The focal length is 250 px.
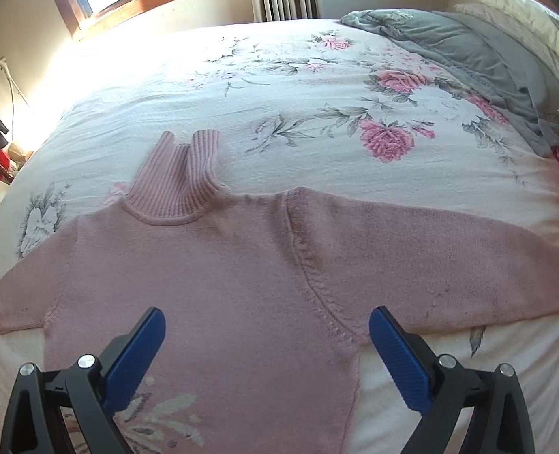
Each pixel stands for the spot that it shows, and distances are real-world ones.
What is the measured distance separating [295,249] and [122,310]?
23.2cm

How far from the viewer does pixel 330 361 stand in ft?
0.716

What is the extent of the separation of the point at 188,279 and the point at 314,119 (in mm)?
296

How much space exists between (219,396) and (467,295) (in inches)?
11.58

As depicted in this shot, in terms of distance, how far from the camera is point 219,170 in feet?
1.145

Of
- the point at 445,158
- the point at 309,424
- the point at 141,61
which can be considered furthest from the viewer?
the point at 141,61

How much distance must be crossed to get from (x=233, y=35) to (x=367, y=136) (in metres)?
0.704

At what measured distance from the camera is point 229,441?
0.605 ft

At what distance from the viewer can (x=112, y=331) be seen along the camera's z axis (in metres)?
0.244

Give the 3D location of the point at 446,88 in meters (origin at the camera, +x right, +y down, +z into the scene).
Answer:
(0.364, -0.306, 0.386)

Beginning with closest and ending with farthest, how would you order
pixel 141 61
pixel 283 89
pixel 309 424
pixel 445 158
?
1. pixel 309 424
2. pixel 445 158
3. pixel 283 89
4. pixel 141 61

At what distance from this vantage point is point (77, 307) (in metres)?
0.254

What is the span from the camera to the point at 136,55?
2.300ft

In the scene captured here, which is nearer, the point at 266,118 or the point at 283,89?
the point at 266,118

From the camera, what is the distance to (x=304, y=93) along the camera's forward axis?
41.6 centimetres

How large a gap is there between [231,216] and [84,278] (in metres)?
0.239

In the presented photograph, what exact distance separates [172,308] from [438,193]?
1.159 feet

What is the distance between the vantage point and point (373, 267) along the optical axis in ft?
0.823

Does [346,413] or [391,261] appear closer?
[346,413]

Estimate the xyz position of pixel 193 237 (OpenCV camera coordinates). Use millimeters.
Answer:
(-109, 12, 302)

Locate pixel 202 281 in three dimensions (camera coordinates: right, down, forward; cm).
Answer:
(-8.8, 6.3, 27.4)

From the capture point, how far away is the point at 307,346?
229 millimetres

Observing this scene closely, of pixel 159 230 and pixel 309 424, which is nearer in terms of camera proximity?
pixel 309 424
